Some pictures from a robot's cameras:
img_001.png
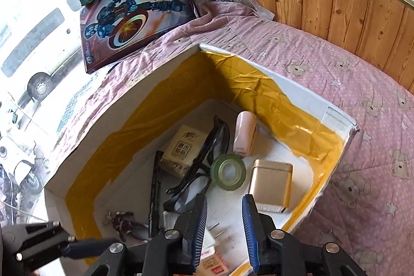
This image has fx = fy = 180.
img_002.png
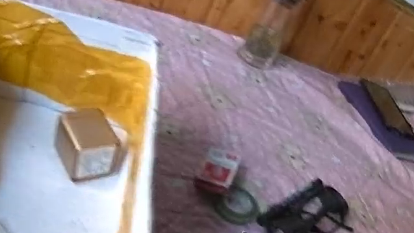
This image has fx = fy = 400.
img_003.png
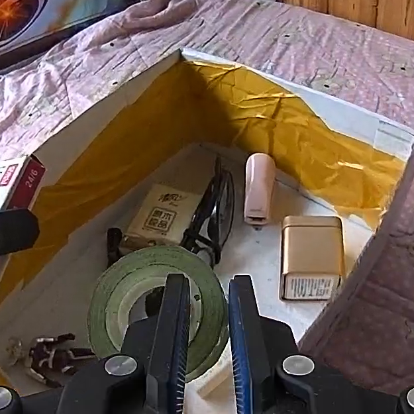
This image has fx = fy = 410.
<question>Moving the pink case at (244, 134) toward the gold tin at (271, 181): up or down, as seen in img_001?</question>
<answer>Down</answer>
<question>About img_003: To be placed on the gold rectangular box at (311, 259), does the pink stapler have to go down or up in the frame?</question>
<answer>Down</answer>
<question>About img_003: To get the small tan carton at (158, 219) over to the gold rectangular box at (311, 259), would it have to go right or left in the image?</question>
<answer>Right</answer>
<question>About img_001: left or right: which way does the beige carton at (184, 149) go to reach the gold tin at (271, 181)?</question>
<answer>Right</answer>
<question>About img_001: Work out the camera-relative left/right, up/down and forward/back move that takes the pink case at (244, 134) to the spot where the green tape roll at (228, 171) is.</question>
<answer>Left: 2.2 centimetres, down: 4.7 centimetres, back: 1.5 centimetres</answer>
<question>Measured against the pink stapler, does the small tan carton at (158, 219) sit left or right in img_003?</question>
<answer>Left</answer>
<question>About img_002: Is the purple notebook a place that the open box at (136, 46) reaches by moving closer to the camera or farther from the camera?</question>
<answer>Farther</answer>
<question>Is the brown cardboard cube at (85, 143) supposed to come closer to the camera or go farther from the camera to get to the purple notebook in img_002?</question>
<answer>Farther</answer>
